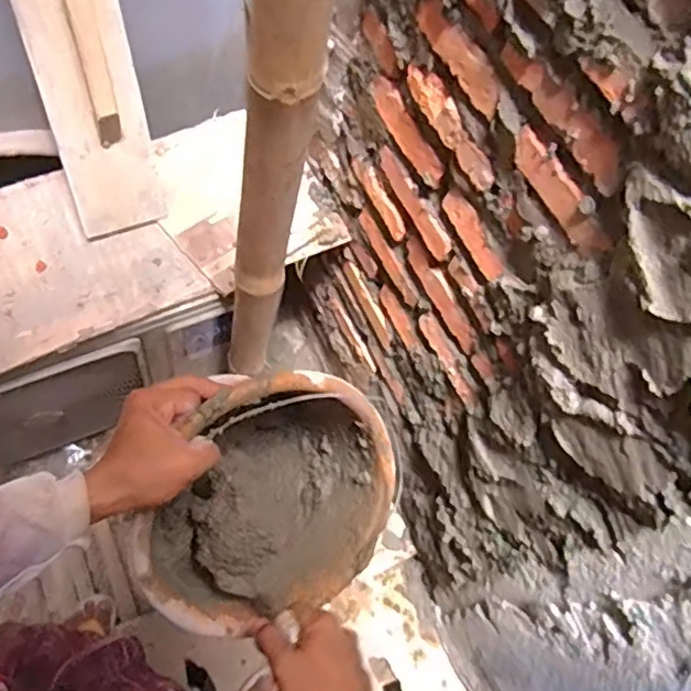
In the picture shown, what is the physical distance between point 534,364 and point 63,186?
810 mm

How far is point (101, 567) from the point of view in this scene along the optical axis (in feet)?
4.170

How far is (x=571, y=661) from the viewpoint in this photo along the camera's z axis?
898 mm

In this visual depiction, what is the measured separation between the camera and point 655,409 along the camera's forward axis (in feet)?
2.106

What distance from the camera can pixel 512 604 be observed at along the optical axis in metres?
1.012

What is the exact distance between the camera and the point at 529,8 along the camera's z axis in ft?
1.972

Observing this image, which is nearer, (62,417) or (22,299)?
(22,299)

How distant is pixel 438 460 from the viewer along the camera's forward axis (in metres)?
1.117

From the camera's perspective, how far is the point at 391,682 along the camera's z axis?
51.40 inches

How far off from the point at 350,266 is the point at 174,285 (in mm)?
338

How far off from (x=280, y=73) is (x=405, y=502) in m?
0.962

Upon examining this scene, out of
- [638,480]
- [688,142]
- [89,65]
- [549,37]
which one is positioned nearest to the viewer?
[688,142]

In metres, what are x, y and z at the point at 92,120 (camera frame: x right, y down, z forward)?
(-0.385, -0.342, 0.916)

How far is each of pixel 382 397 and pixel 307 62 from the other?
2.737 feet

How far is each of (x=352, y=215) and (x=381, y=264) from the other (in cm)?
9.9

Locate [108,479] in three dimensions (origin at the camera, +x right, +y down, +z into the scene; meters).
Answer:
(-0.182, 0.102, 0.469)

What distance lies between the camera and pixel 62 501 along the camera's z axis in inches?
17.36

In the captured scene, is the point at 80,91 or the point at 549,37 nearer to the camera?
the point at 549,37

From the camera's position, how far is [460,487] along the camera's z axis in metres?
1.071

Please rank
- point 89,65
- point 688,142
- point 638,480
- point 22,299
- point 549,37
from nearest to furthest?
point 688,142, point 549,37, point 638,480, point 89,65, point 22,299

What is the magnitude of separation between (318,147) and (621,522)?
2.365 ft

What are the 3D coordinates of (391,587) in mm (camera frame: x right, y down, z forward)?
(82, 494, 1360)

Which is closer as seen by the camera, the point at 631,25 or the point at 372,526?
the point at 631,25
